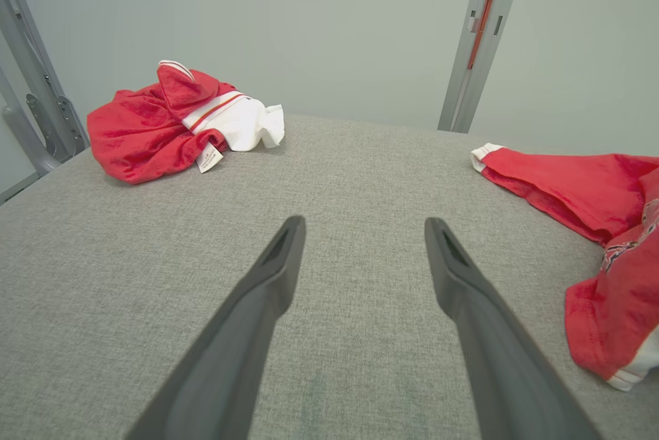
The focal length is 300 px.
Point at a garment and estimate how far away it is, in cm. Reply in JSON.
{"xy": [167, 126], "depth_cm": 29.6}
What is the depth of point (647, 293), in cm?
14.8
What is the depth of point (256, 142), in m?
0.316
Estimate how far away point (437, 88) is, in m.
0.686
